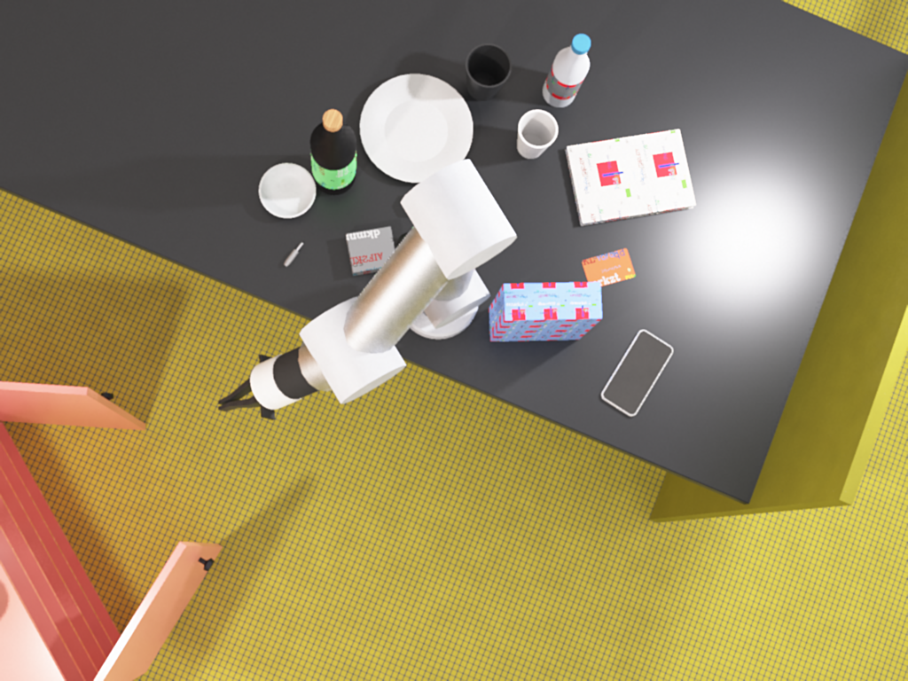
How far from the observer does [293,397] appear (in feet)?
6.265

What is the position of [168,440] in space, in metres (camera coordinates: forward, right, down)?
(2.924, -0.649, 0.226)

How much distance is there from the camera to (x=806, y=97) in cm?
239.2

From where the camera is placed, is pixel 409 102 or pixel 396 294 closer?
pixel 396 294

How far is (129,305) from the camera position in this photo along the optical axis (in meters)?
2.965

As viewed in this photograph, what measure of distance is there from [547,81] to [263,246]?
583 mm

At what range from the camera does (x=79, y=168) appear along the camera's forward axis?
2.256 metres

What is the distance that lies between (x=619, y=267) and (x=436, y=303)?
16.05 inches

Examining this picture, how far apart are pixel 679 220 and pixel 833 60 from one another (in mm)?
434

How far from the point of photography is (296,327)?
117.70 inches

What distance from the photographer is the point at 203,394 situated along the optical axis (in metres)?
2.947

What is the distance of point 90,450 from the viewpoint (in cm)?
290.6

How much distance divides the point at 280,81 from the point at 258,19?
0.400 feet

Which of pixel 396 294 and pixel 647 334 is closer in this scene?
pixel 396 294

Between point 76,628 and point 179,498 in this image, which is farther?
point 179,498

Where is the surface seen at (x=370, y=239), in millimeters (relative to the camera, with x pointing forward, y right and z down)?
(2252, -146, -176)

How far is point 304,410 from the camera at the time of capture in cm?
296.0
